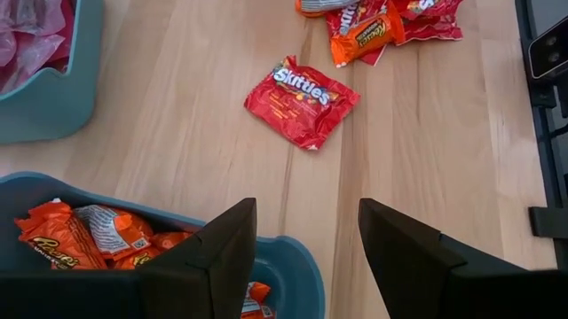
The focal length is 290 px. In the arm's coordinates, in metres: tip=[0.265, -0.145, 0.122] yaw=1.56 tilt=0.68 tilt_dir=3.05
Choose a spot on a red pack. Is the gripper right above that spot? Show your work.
Red pack: at (303, 102)
Where the gripper would land: (289, 238)
Offset right in the picture ≈ 0.012 m
Offset up in the picture ≈ 0.119 m
Picture right, in the arm's axes = (cos(yaw), sin(yaw)) = (cos(1.56), sin(1.56)) = (0.011, 1.000)
Picture up, in the arm's axes = (-sin(yaw), cos(yaw)) = (-1.000, 0.011)
Move = offset right × picture right + offset up × picture up = 0.012 × (0.011, 1.000) + 0.119 × (-1.000, 0.011) = (-0.119, 0.013) m
New position = tip + move = (0.265, -0.145) + (-0.119, 0.013) = (0.146, -0.132) m
Length of the move = √((-0.119)² + 0.013²) = 0.120 m
Lined up (within 0.02 m)? 0.120 ≥ 0.02, so no
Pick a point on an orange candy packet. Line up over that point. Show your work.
Orange candy packet: at (121, 231)
Where the gripper would land: (289, 238)
Offset right in the picture ≈ -0.110 m
Offset up in the picture ≈ 0.000 m
Picture right, in the arm's axes = (cos(yaw), sin(yaw)) = (cos(1.56), sin(1.56)) = (0.011, 1.000)
Picture up, in the arm's axes = (-sin(yaw), cos(yaw)) = (-1.000, 0.011)
Move = offset right × picture right + offset up × picture up = -0.110 × (0.011, 1.000) + 0.000 × (-1.000, 0.011) = (-0.001, -0.110) m
New position = tip + move = (0.265, -0.145) + (-0.001, -0.110) = (0.264, -0.255) m
Length of the move = √((-0.001)² + (-0.110)²) = 0.110 m
Lined up before the move (within 0.02 m)? 0.110 ≥ 0.02, so no
